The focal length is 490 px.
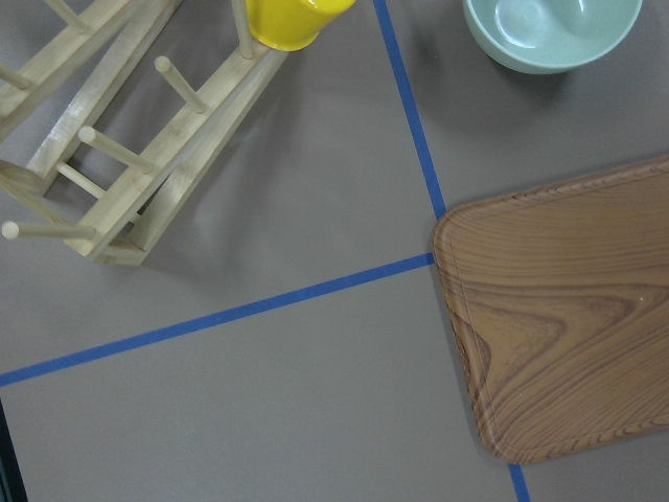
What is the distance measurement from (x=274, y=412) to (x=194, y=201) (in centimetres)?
18.7

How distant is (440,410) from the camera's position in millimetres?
399

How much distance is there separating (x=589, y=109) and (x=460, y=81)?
11.0 centimetres

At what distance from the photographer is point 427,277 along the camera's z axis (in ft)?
1.326

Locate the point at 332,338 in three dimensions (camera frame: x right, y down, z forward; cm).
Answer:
(-0.2, 7.0, 40.3)

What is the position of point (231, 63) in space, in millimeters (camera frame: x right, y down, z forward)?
(-76, -139, 356)

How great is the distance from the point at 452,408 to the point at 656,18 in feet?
1.222

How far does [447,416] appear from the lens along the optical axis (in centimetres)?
39.9

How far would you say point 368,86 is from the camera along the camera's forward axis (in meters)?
0.410

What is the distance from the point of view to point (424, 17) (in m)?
0.412

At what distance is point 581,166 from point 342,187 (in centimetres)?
20.1

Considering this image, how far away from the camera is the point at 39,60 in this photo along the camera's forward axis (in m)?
0.335

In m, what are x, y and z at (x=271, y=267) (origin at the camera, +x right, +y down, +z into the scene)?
(-0.053, 0.011, 0.405)

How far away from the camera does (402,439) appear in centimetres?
39.9

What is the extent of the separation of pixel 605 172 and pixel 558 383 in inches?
6.93

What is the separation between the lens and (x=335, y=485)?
0.398 m

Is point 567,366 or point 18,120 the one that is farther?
point 567,366

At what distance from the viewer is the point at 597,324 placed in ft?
1.281

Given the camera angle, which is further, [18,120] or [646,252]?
[646,252]

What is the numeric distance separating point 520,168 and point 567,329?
0.137 m

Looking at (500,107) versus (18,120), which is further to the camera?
(500,107)
